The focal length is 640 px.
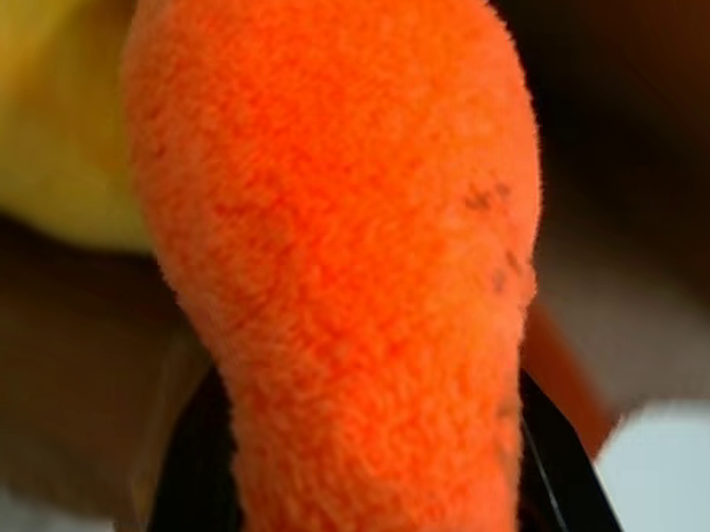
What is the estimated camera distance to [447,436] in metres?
0.055

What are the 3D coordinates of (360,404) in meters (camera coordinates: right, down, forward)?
(0.000, 0.012, 0.054)

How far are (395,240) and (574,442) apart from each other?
3.6cm

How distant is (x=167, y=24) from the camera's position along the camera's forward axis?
2.42 inches

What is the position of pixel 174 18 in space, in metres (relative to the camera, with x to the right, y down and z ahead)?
(-0.018, -0.025, 0.061)

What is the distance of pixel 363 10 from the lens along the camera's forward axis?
0.060 metres

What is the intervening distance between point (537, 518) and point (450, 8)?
52 millimetres

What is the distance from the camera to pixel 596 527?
65mm

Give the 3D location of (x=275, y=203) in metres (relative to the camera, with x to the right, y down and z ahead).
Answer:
(-0.007, -0.006, 0.056)

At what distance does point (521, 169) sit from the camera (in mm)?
70

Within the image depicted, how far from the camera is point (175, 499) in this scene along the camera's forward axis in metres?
0.062

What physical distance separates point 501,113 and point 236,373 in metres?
0.037

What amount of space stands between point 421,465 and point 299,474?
11 millimetres

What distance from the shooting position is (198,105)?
0.058m

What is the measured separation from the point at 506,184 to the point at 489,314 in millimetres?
13

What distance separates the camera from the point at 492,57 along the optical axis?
0.067 m

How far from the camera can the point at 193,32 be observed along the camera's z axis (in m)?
0.060

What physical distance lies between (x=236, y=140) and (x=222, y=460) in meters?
0.032
